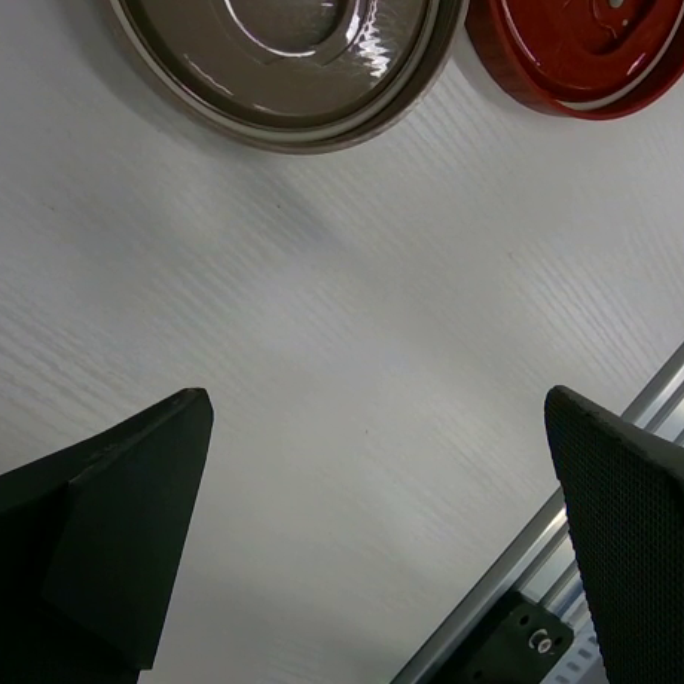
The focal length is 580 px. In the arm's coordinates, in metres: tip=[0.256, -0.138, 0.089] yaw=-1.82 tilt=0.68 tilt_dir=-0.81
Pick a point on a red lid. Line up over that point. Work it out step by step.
Red lid: at (577, 43)
Where the gripper would land: (291, 320)
Error right in the image ≈ 0.116 m
Error up in the image ≈ 0.101 m
Image right, in the arm's axes = (cos(yaw), sin(yaw)) = (cos(-1.82), sin(-1.82)) = (-0.247, -0.969)
Image up, in the arm's axes = (-sin(yaw), cos(yaw)) = (0.969, -0.247)
Move = error right × image right + error up × image up = 0.116 × (-0.247, -0.969) + 0.101 × (0.969, -0.247) = (0.069, -0.137) m
Target = tip + move = (0.256, -0.138) + (0.069, -0.137) = (0.325, -0.275) m
Distance to move = √(0.069² + (-0.137)²) = 0.153 m
Lined up before moving (within 0.02 m)? 0.153 ≥ 0.02, so no
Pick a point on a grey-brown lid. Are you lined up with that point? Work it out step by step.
Grey-brown lid: at (296, 60)
Where the gripper would land: (291, 320)
Error right in the image ≈ 0.002 m
Error up in the image ≈ 0.089 m
Image right, in the arm's axes = (cos(yaw), sin(yaw)) = (cos(-1.82), sin(-1.82)) = (-0.247, -0.969)
Image up, in the arm's axes = (-sin(yaw), cos(yaw)) = (0.969, -0.247)
Move = error right × image right + error up × image up = 0.002 × (-0.247, -0.969) + 0.089 × (0.969, -0.247) = (0.086, -0.024) m
Target = tip + move = (0.256, -0.138) + (0.086, -0.024) = (0.342, -0.162) m
Distance to move = √(0.086² + (-0.024)²) = 0.089 m
Lined up (within 0.02 m)? 0.089 ≥ 0.02, so no
